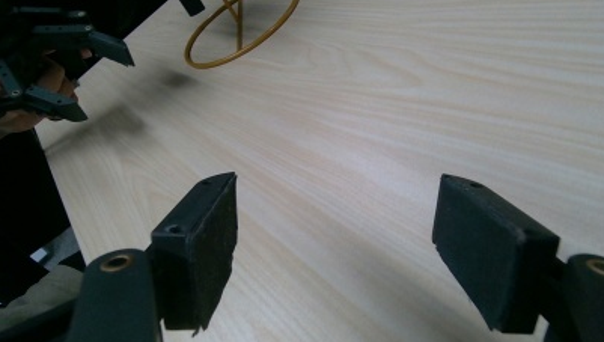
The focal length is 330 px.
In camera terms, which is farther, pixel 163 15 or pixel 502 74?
pixel 163 15

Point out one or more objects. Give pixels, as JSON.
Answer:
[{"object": "ring", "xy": [243, 26]}]

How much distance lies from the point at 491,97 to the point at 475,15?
7.9 cm

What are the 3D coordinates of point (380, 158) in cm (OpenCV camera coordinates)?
(4.5, -0.7, 18.7)

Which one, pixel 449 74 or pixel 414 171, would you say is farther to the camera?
pixel 449 74

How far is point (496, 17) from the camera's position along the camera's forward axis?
0.693 ft

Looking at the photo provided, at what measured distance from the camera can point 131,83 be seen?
0.441 meters

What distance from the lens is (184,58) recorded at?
0.403 m

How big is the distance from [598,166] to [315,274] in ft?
0.434

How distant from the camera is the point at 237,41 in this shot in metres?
0.361

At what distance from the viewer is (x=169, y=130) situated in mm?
318

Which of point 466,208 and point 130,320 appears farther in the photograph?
point 466,208

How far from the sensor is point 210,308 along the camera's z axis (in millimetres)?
76

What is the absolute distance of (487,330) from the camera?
0.396ft

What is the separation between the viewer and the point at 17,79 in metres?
0.271

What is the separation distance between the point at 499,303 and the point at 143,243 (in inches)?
9.09

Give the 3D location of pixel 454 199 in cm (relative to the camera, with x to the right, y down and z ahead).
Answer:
(4.2, 0.8, 8.9)

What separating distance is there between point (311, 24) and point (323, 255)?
0.767 feet
